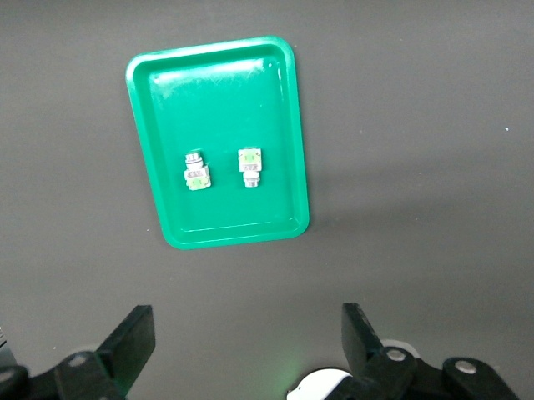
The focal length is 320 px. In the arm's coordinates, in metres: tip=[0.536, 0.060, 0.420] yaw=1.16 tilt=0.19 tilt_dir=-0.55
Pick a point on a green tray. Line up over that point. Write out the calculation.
Green tray: at (218, 99)
Spot straight below the gripper: (269, 173)
Gap right in the picture ≈ -0.082 m
Gap up in the picture ≈ 0.127 m
Picture right, in the arm's axes = (cos(yaw), sin(yaw)) = (cos(1.16), sin(1.16)) = (0.399, 0.917)
Picture up, in the arm's axes = (-sin(yaw), cos(yaw)) = (-0.917, 0.399)
Move = gap right * picture right + gap up * picture up = -0.082 * (0.399, 0.917) + 0.127 * (-0.917, 0.399) = (-0.149, -0.025) m
New position = tip + move = (0.536, 0.060) + (-0.149, -0.025) = (0.387, 0.035) m
Distance to move = sqrt((-0.149)^2 + (-0.025)^2) = 0.151 m
Lined up before moving (within 0.02 m)? 0.151 >= 0.02, so no
